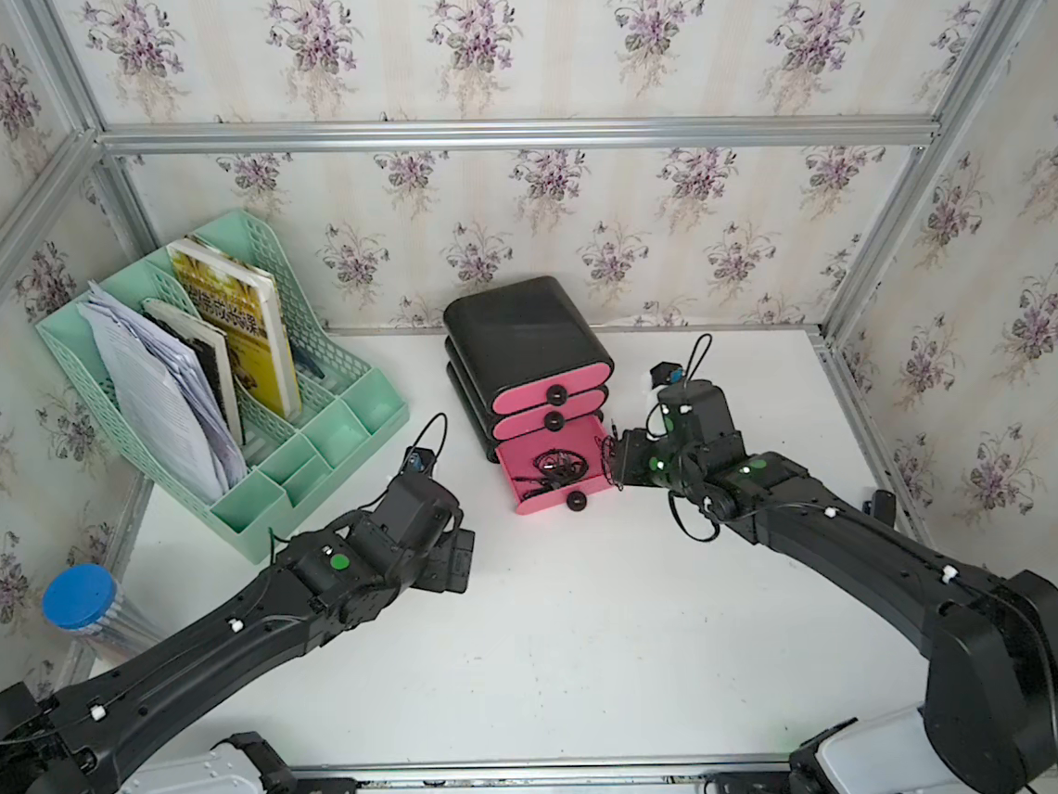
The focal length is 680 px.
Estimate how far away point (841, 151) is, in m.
1.017
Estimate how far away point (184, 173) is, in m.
1.035
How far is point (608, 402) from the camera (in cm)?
102.8
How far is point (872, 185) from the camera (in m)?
1.046
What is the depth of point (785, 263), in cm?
118.5
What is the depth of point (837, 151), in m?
1.018
